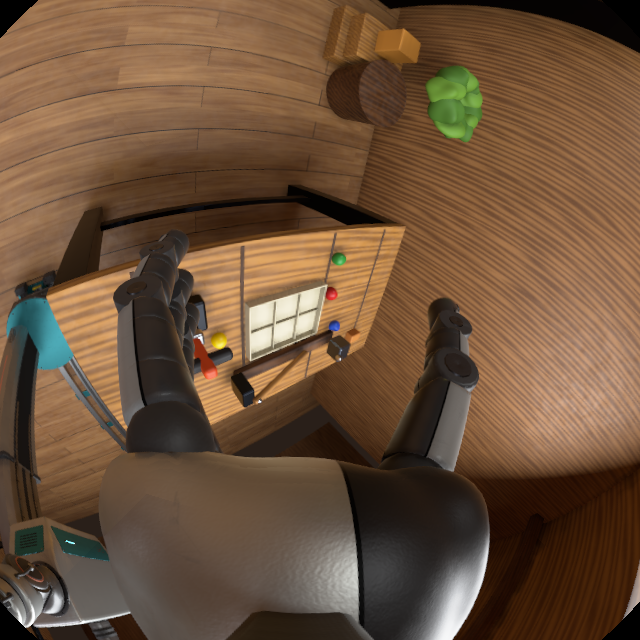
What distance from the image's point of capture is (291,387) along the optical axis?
10.385 ft

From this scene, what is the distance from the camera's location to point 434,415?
0.070 metres

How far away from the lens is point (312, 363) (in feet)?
4.247

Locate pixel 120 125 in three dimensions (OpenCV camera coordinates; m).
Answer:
(-0.915, -0.893, 0.676)

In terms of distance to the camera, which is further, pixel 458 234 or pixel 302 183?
pixel 302 183

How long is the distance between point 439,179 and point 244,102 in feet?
4.310

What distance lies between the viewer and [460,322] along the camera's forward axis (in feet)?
0.376

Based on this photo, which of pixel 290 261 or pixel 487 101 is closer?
pixel 290 261

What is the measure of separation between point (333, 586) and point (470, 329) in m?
0.122

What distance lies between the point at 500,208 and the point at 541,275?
478 millimetres

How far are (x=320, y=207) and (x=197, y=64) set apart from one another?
1.086 m

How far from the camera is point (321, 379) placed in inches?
129.85

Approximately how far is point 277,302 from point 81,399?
1702 mm

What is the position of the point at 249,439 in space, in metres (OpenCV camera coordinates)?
(-0.997, 1.690, 3.274)

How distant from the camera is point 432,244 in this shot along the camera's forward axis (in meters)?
1.655

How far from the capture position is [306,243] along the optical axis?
0.801 m

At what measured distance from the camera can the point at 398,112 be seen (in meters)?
1.282

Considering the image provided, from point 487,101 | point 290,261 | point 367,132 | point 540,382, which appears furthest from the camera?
point 367,132

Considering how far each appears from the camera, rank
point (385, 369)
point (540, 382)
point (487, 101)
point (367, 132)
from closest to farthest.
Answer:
point (487, 101) < point (540, 382) < point (367, 132) < point (385, 369)

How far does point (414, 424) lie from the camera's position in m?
0.070

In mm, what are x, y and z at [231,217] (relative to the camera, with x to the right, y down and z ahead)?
(-537, -622, 1412)

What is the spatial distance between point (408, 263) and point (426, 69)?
5.108ft

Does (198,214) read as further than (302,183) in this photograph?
No
